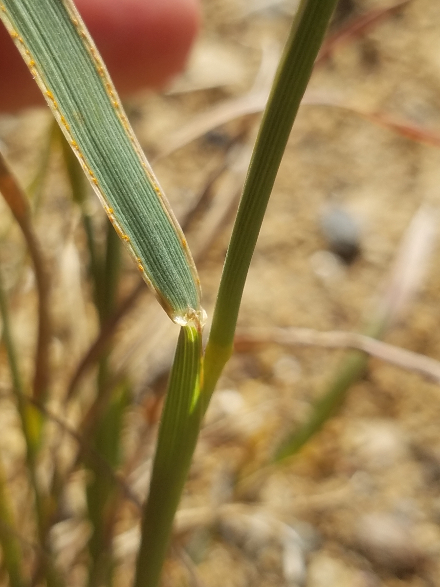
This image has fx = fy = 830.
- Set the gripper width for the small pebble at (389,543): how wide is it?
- 0.7 cm
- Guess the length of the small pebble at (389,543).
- 1.0 cm
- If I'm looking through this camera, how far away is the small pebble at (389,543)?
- 10.7 cm
